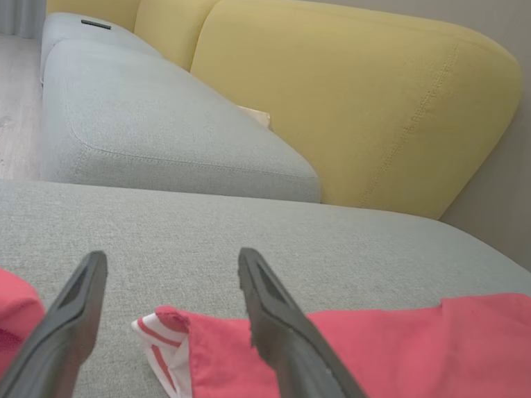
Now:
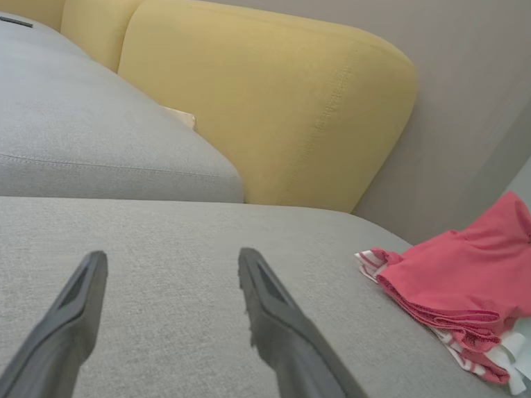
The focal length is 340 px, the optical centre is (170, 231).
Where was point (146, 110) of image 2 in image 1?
[222, 109]
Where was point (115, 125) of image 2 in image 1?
[196, 123]
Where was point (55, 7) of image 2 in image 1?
[130, 9]
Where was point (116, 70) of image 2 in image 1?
[188, 69]
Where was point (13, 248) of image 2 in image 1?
[127, 232]
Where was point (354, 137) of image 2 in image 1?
[447, 139]
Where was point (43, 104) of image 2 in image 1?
[129, 102]
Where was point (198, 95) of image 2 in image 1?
[274, 94]
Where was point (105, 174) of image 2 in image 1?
[187, 170]
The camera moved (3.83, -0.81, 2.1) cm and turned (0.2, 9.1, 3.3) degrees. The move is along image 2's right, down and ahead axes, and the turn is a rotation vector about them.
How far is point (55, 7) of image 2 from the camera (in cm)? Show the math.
Same point in image 1: (130, 9)
Lens distortion: small
Without the rotation = (130, 9) rotated by (-0.2, -9.1, -3.3) degrees = (61, 7)
Shift in x = 61 − 55 = 6 px, too small to triangulate
Estimated depth ≈ 230.6 cm
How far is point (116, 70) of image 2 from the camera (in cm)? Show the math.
Same point in image 1: (188, 69)
Lens distortion: small
Without the rotation = (188, 69) rotated by (-0.2, -9.1, -3.3) degrees = (124, 70)
Shift in x = 124 − 116 = 8 px, too small to triangulate
Estimated depth ≈ 153.5 cm
